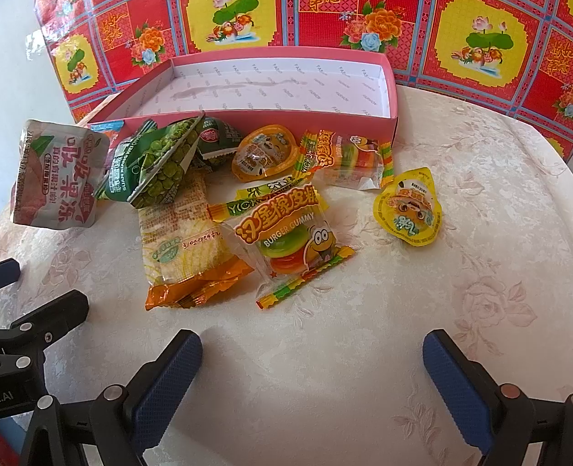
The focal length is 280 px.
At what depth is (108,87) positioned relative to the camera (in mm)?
351

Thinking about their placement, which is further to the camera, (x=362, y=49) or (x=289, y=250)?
(x=362, y=49)

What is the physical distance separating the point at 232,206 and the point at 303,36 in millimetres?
272

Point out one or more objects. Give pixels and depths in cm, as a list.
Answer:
- desk (519,203): 15.0 cm
- yellow jelly cup (409,212): 13.0 cm
- burger gummy pack (291,234): 11.9 cm
- open pink box (277,89): 26.5 cm

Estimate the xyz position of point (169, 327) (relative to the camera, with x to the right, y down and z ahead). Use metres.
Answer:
(-0.057, 0.044, 0.121)

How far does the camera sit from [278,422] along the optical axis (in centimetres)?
9.2

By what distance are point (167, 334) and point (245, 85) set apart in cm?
26.6

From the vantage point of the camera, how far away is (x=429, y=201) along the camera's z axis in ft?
0.454

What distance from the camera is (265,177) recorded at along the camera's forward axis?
17.9cm

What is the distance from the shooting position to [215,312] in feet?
0.407

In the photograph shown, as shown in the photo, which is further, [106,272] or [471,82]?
[471,82]

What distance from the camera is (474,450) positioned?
7.1cm

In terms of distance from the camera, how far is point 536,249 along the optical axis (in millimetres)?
126

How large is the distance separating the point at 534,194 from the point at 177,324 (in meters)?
0.257

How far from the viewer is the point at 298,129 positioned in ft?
0.596

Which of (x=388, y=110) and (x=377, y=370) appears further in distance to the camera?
(x=388, y=110)

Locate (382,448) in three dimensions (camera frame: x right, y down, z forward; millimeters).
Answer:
(36, 84, 81)

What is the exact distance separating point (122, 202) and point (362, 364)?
0.603ft
